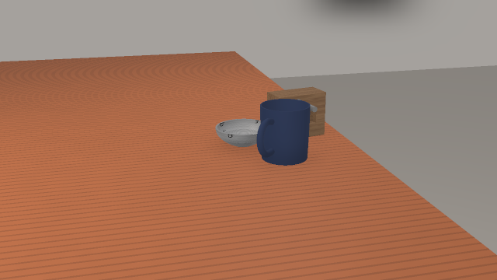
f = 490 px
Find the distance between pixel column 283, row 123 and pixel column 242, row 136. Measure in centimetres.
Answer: 9.1 cm
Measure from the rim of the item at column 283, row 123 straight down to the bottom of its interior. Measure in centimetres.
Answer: 7.9 cm
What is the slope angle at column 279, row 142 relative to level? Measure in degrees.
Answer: 88°
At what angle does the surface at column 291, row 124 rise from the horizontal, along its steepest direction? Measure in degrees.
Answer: 89°
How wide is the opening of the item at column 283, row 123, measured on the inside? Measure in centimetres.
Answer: 7.2 cm
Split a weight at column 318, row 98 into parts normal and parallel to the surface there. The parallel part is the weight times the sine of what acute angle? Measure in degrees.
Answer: 90°
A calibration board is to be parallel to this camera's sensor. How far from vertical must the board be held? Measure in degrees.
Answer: 19°
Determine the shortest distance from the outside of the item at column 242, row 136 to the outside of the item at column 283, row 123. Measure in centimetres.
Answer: 0.9 cm
